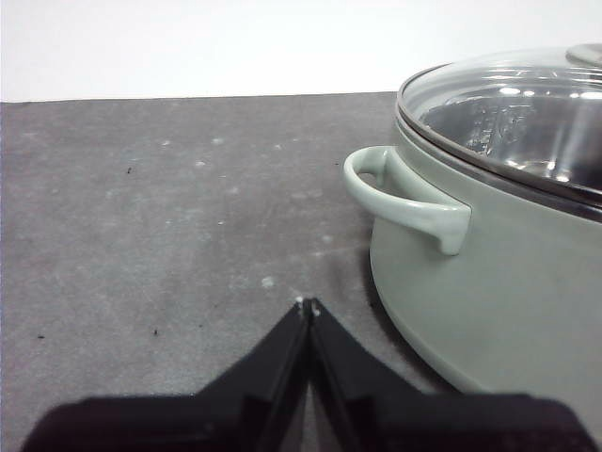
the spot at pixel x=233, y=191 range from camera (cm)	45.1
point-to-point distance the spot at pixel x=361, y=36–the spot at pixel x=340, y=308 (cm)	55.7
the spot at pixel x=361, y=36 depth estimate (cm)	71.2
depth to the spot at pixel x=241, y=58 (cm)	70.8
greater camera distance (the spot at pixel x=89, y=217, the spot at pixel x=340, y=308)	spot at pixel x=89, y=217
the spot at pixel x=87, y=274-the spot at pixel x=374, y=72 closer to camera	spot at pixel x=87, y=274
